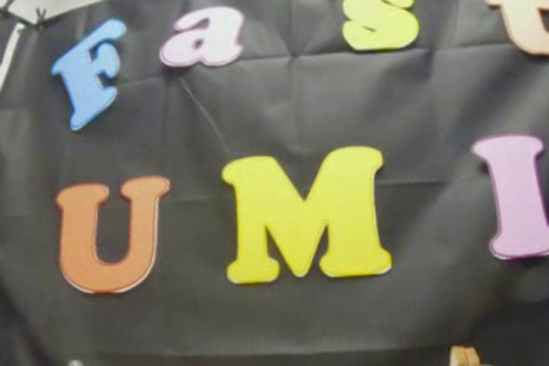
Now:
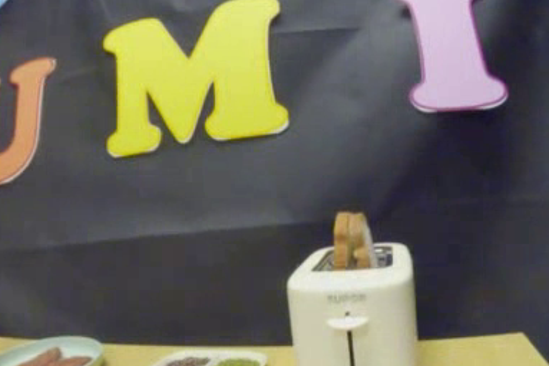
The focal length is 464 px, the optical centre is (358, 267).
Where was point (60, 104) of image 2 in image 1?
[177, 225]
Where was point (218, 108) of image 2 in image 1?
[332, 249]
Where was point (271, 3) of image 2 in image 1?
[375, 155]
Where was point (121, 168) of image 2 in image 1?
[239, 292]
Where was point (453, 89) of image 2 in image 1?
[523, 239]
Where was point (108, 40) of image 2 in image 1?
[226, 172]
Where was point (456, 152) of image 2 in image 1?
[523, 289]
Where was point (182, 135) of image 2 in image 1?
[299, 270]
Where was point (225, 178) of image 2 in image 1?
[335, 307]
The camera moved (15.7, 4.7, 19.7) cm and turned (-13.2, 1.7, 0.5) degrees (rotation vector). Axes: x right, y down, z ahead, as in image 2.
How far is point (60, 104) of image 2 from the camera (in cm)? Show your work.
Match in image 1: (177, 225)
Lens distortion: too large to triangulate
Estimated depth ≈ 70.8 cm
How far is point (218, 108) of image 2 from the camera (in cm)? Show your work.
Match in image 1: (332, 249)
Lens distortion: too large to triangulate
Estimated depth ≈ 71.4 cm
